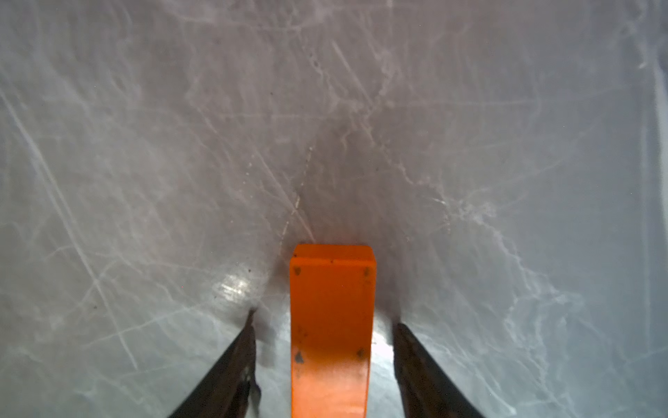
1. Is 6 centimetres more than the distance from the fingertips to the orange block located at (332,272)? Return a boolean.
true
